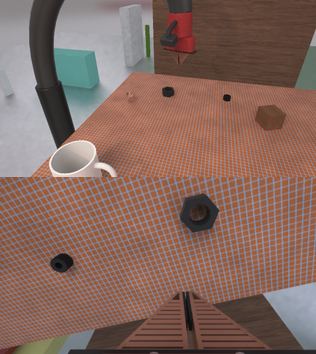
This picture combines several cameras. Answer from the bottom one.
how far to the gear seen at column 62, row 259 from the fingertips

7.3 inches

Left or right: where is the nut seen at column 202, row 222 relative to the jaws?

right

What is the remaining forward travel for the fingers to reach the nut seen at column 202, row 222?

3.7 inches

